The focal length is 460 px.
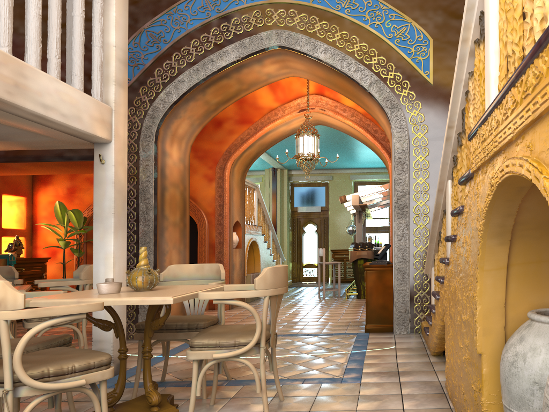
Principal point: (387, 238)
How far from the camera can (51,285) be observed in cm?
487

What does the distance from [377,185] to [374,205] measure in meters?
3.35

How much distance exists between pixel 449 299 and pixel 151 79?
235 inches

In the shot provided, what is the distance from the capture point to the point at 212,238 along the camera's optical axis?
10.1 metres

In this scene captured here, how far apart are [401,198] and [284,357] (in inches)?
111

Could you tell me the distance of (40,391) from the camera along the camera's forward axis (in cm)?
250

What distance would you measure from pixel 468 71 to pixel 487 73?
2.24ft

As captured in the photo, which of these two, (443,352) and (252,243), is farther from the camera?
(252,243)

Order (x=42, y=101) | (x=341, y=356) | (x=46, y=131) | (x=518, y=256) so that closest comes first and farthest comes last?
(x=518, y=256) < (x=42, y=101) < (x=46, y=131) < (x=341, y=356)

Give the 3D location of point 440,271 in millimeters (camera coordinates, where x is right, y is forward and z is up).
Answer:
(630, 5050, -364)

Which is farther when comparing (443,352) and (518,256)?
(443,352)

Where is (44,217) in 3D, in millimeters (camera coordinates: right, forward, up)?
(-7569, 10143, 471)

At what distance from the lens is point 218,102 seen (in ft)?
25.5

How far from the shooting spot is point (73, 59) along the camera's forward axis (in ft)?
14.3

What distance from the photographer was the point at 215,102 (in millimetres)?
7721

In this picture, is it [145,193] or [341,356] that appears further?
[145,193]

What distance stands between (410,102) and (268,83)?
9.16 feet

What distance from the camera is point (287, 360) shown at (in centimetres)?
533

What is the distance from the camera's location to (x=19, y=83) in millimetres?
3593

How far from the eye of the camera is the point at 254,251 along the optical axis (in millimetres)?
12503

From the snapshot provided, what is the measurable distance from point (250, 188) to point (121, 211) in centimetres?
723

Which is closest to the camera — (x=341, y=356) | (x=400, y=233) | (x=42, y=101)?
(x=42, y=101)

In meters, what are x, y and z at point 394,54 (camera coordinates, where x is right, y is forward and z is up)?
(0.10, 6.98, 2.82)
